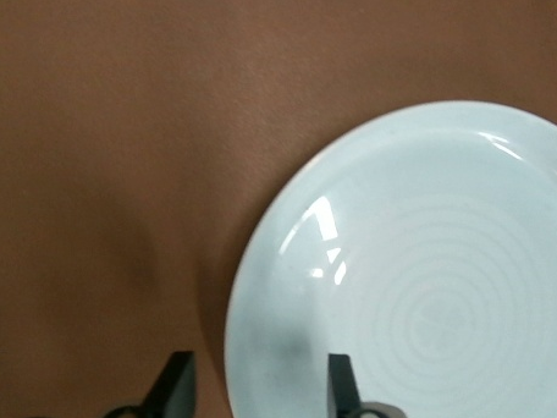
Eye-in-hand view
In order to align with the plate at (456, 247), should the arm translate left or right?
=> Right, as far as I can tell.
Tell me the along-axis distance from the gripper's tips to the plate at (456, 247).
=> The plate at (456, 247): 1.5 inches.
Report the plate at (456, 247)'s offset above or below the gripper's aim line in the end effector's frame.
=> Shift 1.6 inches up.
